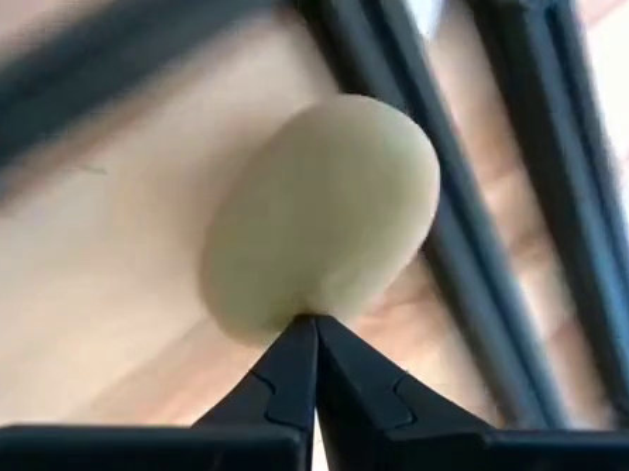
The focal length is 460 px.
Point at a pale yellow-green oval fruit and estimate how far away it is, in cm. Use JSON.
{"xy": [325, 217], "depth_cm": 11.9}
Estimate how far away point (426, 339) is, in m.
0.185
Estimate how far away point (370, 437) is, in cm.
6.4
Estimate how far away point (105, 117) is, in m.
0.131
